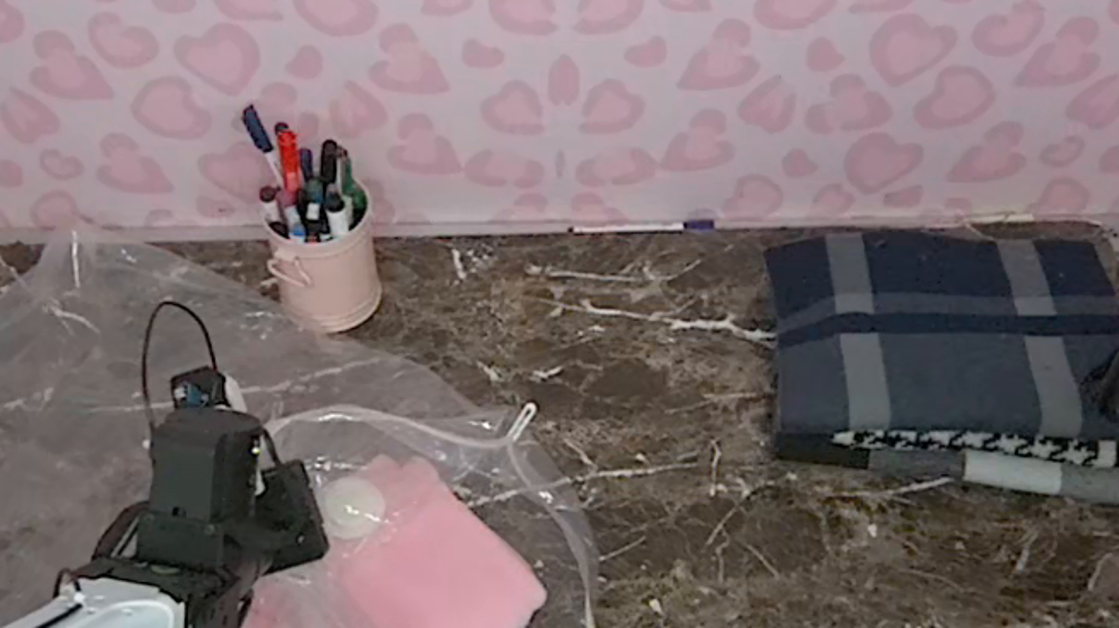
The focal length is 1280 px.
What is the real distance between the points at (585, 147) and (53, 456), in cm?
54.9
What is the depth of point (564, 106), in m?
1.174
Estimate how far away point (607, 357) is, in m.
1.136
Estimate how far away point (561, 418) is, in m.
1.094
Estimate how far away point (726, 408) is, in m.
1.099
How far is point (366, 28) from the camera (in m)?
1.106
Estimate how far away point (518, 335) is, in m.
1.157
